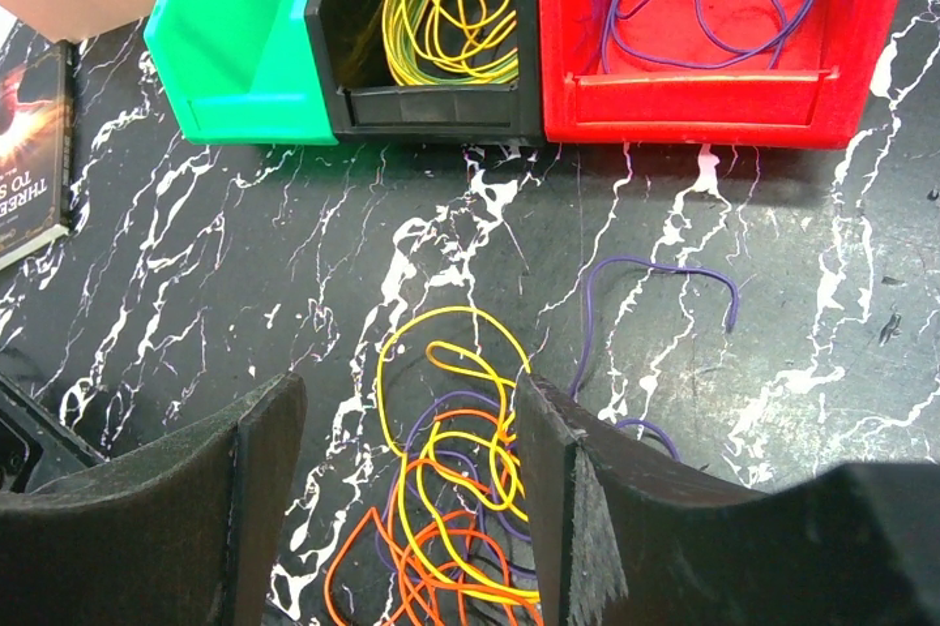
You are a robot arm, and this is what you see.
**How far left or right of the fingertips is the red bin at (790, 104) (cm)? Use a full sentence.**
To be in line with the red bin at (790, 104), the fingertips should slide 15 cm right.

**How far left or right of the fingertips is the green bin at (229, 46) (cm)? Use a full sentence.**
To be in line with the green bin at (229, 46), the fingertips should slide 13 cm left.

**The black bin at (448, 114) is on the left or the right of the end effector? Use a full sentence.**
The lateral correction needed for the black bin at (448, 114) is to the right.

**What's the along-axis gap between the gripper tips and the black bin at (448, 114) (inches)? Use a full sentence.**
Ignoring sideways offset, the black bin at (448, 114) is ahead of the fingertips along the tool axis by 7 in.

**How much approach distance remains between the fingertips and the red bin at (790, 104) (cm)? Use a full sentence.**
To be level with the red bin at (790, 104), the gripper must still advance 12 cm.

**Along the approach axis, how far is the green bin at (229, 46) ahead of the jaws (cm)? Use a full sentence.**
Along the tool axis, the green bin at (229, 46) sits beyond the tool tip by 30 cm.

